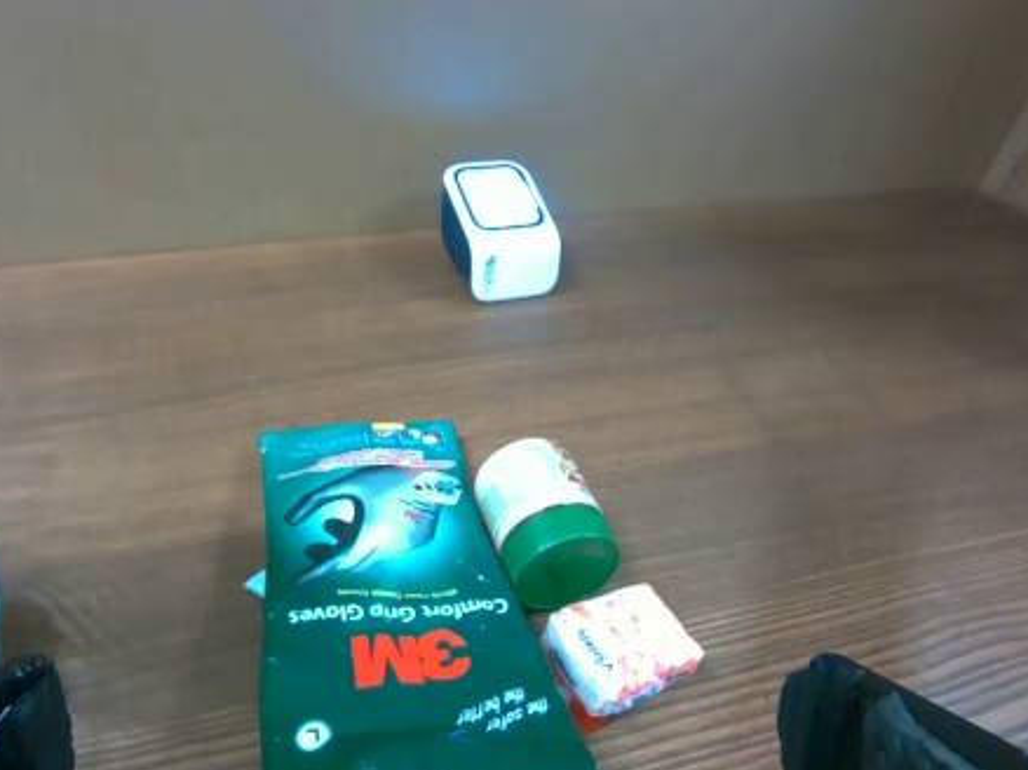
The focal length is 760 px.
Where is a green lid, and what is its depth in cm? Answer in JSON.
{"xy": [562, 548], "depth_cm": 41.8}
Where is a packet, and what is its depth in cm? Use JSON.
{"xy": [416, 719], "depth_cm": 33.7}
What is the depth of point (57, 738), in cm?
9.5
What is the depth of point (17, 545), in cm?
46.7
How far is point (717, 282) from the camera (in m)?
0.763
